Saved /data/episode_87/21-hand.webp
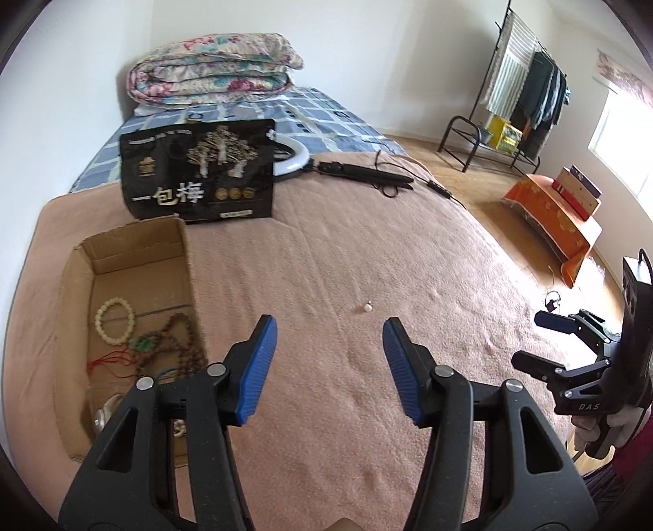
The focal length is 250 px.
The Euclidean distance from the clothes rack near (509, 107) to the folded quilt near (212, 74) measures 216.1 centimetres.
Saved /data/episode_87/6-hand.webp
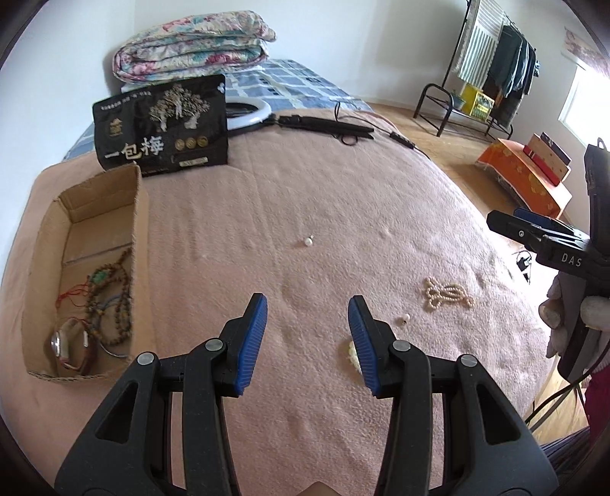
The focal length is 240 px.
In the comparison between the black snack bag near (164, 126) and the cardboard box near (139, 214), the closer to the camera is the cardboard box.
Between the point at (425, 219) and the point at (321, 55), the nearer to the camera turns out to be the point at (425, 219).
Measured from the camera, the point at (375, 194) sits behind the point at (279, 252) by 9.1 centimetres.
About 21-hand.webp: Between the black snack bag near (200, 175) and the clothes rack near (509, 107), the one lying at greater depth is the clothes rack.
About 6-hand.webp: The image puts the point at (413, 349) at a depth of 7.1 centimetres.
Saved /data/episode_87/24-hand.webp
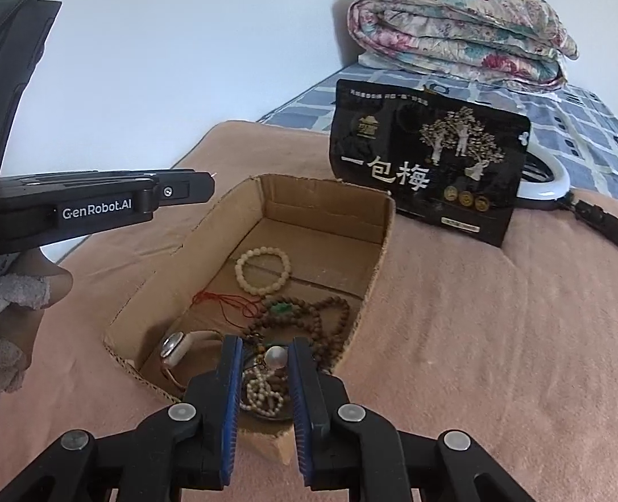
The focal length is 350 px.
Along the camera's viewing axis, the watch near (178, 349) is 26.4 centimetres out.
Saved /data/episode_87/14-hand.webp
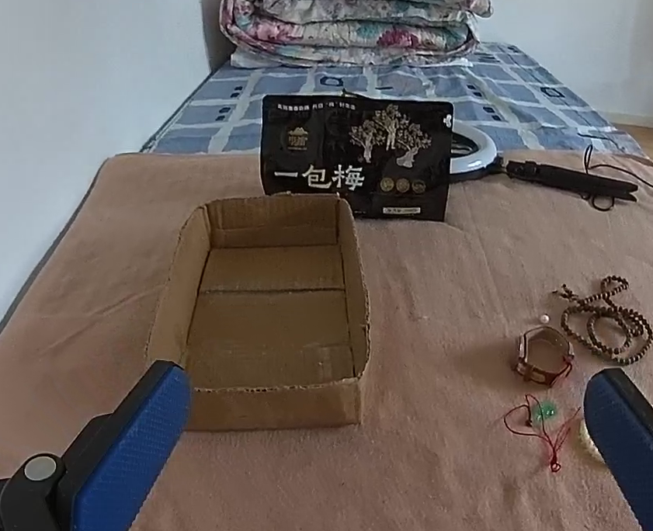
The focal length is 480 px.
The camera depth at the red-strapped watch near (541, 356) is 40.7 centimetres.
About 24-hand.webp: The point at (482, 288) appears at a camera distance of 32.6 centimetres.
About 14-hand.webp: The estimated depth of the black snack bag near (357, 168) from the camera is 58.0 centimetres.
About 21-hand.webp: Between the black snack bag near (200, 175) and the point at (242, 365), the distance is 31.2 centimetres.
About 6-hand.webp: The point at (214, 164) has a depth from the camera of 35.0 centimetres.
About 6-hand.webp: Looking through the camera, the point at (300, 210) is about 31.3 centimetres away.
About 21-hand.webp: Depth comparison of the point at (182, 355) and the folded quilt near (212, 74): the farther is the folded quilt near (212, 74).
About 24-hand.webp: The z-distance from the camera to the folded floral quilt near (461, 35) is 84.5 centimetres.
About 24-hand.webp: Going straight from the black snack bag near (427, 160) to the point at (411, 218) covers 7.5 centimetres.
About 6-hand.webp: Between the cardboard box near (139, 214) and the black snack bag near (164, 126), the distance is 16.9 centimetres.
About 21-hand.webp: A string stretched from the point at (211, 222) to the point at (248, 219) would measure 5.8 centimetres.
